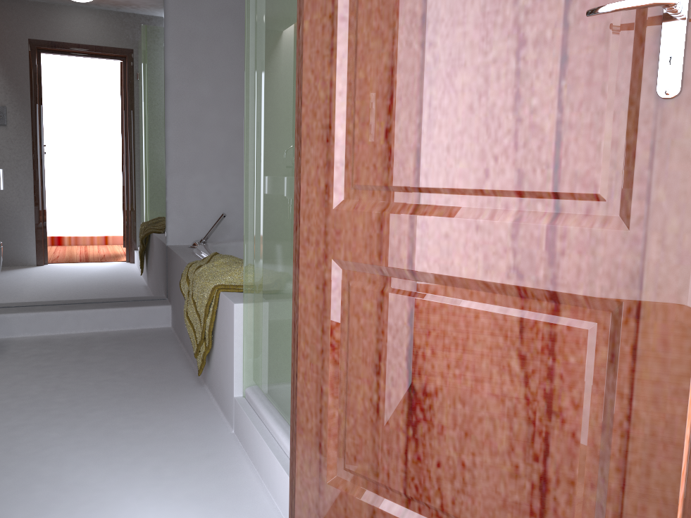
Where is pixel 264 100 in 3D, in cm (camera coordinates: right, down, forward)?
(-25, -48, 191)

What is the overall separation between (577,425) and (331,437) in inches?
18.8

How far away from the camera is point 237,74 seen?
12.3 ft

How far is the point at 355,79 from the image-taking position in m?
1.06

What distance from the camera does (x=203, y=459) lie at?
6.38 ft

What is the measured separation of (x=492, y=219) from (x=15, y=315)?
3096mm

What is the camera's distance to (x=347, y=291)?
43.8 inches

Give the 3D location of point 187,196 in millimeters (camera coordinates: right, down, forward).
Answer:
(-942, -371, 3722)

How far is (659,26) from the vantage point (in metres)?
0.73

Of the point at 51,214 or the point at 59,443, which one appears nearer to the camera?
the point at 59,443

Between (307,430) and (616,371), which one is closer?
(616,371)

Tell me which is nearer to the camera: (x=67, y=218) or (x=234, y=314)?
(x=234, y=314)

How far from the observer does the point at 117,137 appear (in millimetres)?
3513

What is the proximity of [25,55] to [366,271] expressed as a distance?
3001 mm

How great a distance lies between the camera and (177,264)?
3.33m

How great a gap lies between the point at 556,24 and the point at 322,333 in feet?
2.11

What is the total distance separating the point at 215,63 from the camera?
12.1 ft

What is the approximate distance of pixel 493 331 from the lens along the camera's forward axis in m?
0.92

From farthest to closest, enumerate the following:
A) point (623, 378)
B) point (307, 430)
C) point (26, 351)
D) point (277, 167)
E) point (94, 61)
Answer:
point (94, 61) > point (26, 351) > point (277, 167) > point (307, 430) > point (623, 378)

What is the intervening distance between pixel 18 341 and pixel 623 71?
3238mm

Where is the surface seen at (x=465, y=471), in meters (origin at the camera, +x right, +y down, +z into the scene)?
(0.19, 0.33, 0.97)

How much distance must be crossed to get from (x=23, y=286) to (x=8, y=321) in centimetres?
23

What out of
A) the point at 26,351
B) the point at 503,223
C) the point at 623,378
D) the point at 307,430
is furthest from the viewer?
the point at 26,351
